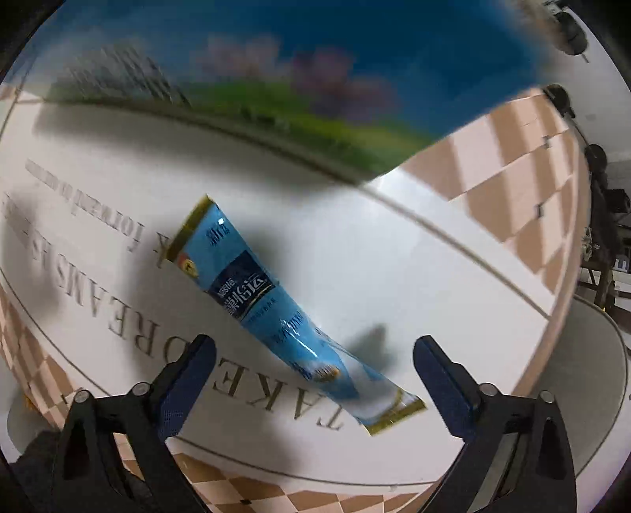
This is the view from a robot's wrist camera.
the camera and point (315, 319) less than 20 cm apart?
Yes.
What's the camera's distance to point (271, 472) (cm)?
14.8 cm.
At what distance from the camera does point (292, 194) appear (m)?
0.122 m.
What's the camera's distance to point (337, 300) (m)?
0.131 m.
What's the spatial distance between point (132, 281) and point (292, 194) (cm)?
11.2 cm.
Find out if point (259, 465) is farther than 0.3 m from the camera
No.
